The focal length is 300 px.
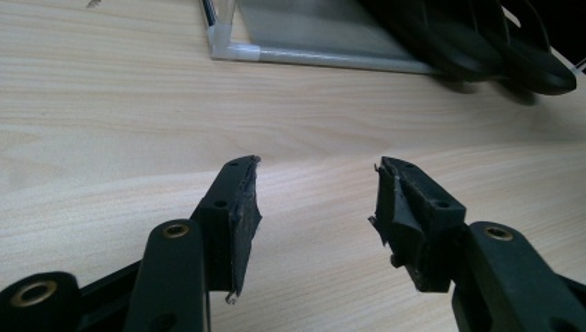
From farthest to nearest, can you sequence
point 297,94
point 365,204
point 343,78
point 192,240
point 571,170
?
point 571,170 → point 343,78 → point 297,94 → point 365,204 → point 192,240

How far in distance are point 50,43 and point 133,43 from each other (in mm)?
45

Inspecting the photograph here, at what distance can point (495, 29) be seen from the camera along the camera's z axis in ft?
1.11

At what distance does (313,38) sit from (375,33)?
8.5cm

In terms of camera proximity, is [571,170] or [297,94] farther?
[571,170]

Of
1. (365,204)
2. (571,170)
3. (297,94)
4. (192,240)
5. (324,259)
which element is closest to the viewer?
(192,240)

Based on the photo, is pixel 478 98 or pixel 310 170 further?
pixel 478 98

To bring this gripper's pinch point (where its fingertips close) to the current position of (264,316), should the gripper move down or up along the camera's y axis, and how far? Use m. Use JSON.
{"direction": "down", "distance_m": 0.058}

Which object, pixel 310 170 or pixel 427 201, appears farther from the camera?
pixel 310 170

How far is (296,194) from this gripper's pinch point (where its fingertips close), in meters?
0.06

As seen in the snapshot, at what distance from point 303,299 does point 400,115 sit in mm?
176

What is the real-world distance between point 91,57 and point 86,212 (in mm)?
107

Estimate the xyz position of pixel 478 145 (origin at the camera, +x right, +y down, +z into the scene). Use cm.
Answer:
(16.5, -1.8, 26.5)

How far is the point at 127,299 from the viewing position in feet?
0.21

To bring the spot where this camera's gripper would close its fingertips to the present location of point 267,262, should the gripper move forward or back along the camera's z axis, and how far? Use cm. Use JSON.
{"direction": "forward", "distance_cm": 3.1}

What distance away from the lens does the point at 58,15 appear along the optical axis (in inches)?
7.68

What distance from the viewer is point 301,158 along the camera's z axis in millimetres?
190

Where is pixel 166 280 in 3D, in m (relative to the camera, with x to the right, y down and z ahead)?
(-0.023, 0.021, 0.055)

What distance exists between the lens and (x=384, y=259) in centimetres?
16.6

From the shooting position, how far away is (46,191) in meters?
0.13

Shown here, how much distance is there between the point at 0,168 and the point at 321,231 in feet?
0.50

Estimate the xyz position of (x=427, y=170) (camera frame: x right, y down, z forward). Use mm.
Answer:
(100, 3, 222)

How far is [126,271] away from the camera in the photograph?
0.07 m

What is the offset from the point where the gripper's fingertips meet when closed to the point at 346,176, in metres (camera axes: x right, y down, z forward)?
(0.025, -0.001, 0.079)

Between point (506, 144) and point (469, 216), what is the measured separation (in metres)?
0.12

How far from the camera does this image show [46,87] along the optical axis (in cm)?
16.1

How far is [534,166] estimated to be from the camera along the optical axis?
10.82 inches
